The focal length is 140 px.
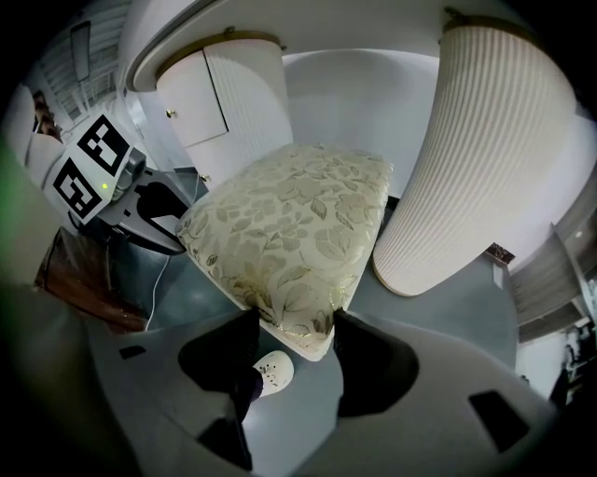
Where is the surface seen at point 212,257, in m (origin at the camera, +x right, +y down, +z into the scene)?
(-0.077, 0.016, 0.113)

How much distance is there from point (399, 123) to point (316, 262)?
26.87 inches

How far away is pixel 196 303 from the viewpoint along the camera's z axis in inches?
19.46

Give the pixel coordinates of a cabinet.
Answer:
[219,88]

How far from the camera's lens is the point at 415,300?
1.390 ft

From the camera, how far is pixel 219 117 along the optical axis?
0.239 meters

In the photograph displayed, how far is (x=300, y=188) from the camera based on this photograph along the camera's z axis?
0.141m

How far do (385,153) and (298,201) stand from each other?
2.127ft

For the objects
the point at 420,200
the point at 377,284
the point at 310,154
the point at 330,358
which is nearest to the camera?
the point at 310,154

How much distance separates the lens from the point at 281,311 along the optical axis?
9.1 centimetres

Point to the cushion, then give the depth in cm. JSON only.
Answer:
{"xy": [290, 234], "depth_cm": 11.4}

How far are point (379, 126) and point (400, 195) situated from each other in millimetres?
355

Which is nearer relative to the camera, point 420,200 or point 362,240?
point 362,240

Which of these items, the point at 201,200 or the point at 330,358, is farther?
the point at 330,358

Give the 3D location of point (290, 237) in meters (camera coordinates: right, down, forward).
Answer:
(-0.007, -0.002, 0.113)

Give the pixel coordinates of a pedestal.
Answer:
[476, 141]

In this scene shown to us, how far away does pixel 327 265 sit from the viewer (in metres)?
0.101

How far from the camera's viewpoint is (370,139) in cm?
50.1

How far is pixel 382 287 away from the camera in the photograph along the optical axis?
1.570 ft

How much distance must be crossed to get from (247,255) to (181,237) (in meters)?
0.111
